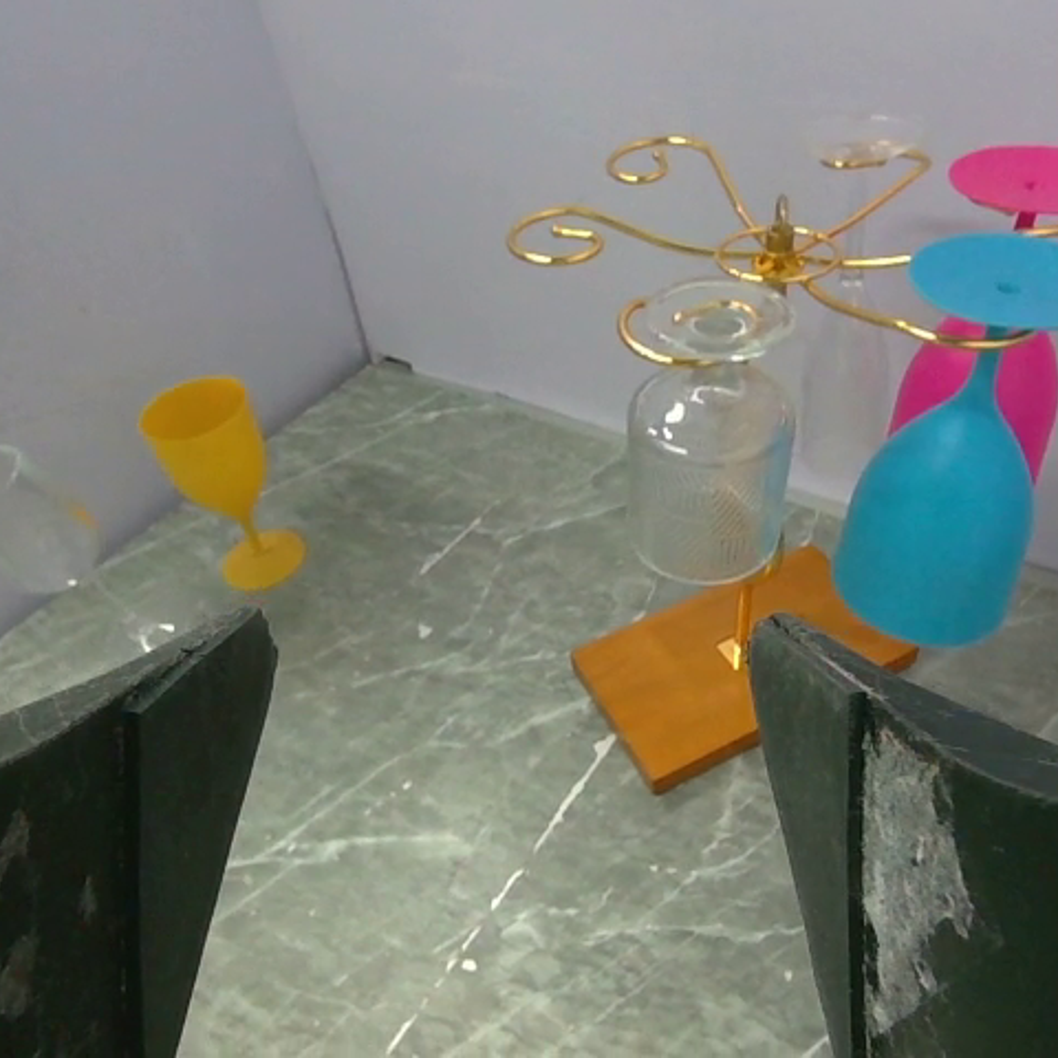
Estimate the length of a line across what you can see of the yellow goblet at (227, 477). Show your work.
True size ≈ 18.2 cm
Endpoints: (181, 386), (279, 581)
Size in the image = √((279 - 181)² + (581 - 386)²) = 218 px
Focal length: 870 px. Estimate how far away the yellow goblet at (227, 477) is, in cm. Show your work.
Distance = focal length · true size / size in the image = 870 · 18.2 / 218 = 72.6 cm
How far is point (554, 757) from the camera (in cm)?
58.8
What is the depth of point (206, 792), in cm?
11.7
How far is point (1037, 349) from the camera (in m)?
0.425
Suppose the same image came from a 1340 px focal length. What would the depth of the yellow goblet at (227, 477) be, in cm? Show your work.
Distance = focal length · true size / size in the image = 1340 · 18.2 / 218 = 111.9 cm
